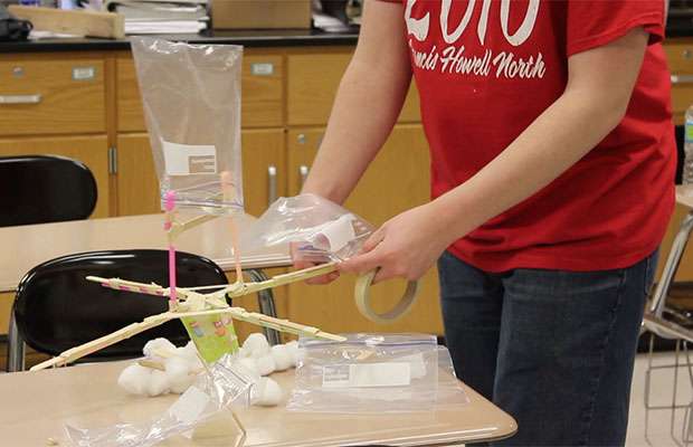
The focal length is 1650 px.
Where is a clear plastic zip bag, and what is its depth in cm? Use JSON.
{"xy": [193, 122], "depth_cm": 251.5}
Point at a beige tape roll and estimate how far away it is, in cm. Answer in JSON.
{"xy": [394, 311], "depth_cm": 252.5}
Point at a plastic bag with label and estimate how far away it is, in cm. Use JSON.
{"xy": [373, 376], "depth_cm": 260.9}
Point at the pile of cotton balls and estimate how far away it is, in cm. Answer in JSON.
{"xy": [191, 364], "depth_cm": 261.6}
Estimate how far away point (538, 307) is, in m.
2.612
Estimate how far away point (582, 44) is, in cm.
242.6
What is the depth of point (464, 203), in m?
2.483
